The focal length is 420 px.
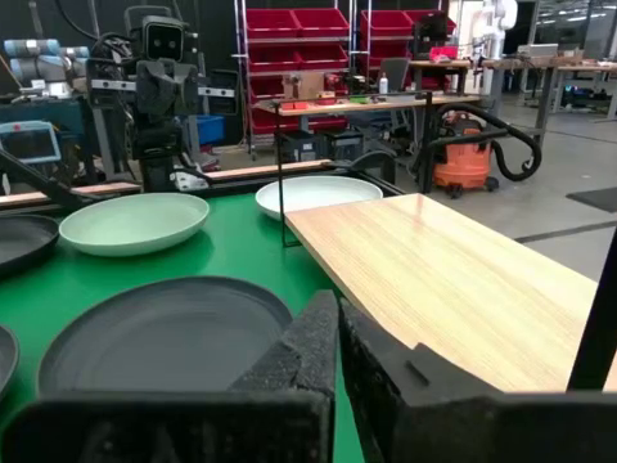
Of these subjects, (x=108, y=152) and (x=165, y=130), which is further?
(x=108, y=152)

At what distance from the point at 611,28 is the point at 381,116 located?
3190mm

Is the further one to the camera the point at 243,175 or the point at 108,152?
the point at 108,152

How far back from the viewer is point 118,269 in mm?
464

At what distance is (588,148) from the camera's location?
4.224m

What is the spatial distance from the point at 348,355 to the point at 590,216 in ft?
10.278

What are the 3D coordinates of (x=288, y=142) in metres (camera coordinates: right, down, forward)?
(-0.145, -0.625, 2.913)

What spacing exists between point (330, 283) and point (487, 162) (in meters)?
2.961

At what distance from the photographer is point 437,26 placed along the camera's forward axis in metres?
3.945

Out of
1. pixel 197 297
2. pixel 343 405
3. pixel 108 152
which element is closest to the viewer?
pixel 343 405

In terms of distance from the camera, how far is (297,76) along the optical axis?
3027 mm

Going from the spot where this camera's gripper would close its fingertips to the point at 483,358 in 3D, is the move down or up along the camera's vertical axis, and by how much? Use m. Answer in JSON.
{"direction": "down", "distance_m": 0.055}

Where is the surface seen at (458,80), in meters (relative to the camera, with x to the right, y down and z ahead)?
(1.306, -1.323, 3.695)

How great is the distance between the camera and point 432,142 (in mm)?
2891

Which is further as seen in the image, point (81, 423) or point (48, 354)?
point (48, 354)

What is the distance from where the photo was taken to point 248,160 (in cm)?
353.2

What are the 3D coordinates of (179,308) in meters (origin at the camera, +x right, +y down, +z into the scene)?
(-0.121, 0.072, 0.382)

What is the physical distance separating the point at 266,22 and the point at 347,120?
45.94 inches

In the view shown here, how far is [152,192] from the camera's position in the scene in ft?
2.241

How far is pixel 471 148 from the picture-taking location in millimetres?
2986

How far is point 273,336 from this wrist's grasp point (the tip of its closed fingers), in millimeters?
247

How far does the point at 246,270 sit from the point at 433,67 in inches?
144.48

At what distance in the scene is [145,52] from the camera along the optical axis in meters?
0.504

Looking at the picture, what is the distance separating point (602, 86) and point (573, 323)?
656.0 cm

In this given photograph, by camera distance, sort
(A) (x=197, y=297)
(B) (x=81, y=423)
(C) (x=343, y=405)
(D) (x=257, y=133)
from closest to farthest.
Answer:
(B) (x=81, y=423), (C) (x=343, y=405), (A) (x=197, y=297), (D) (x=257, y=133)

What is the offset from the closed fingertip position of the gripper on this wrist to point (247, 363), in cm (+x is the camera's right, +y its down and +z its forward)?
(-5.3, 8.3, 20.9)

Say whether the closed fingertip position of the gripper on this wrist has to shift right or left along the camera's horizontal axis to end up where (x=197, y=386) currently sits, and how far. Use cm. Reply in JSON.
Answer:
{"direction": "left", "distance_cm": 8.7}
